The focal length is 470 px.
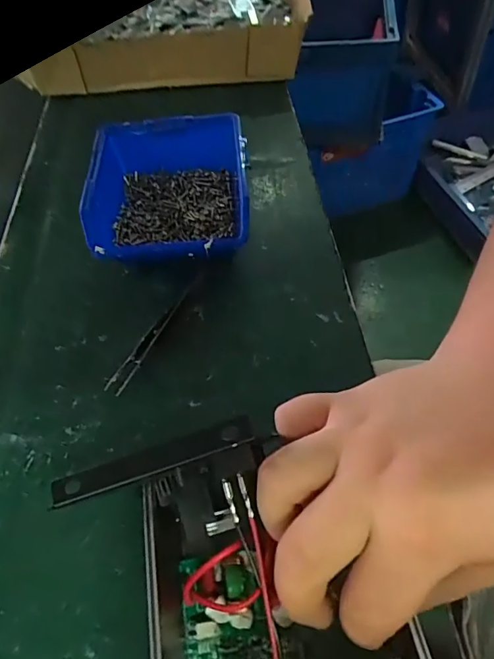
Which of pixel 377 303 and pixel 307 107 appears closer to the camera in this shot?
pixel 307 107

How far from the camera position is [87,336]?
343mm

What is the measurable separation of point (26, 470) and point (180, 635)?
0.134m

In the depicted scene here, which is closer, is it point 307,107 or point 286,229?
point 286,229

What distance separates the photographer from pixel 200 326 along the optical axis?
13.54 inches

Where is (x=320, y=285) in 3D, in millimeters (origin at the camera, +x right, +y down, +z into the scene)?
(57, -34, 363)

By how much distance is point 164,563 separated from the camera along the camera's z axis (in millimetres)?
238

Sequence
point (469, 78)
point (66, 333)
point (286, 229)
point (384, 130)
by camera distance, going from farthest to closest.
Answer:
point (469, 78) > point (384, 130) > point (286, 229) > point (66, 333)

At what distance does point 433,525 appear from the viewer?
159mm

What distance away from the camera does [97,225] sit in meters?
0.345

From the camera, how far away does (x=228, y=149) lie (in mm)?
403

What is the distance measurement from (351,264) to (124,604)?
4.141 feet

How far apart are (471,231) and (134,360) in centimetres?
136.5

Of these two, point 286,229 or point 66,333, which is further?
point 286,229

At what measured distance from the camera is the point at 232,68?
1.773ft

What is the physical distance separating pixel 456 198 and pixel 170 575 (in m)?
1.512

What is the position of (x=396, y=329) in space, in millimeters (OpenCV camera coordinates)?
(409, -1, 1280)

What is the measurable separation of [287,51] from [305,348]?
0.385 m

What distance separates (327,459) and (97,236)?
0.240m

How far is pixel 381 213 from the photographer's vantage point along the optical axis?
55.36 inches

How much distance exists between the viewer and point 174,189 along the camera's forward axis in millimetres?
408

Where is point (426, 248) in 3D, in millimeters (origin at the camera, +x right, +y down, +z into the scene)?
(540, -245, 1409)

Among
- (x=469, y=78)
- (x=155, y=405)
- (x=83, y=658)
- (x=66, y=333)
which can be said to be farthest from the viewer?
(x=469, y=78)
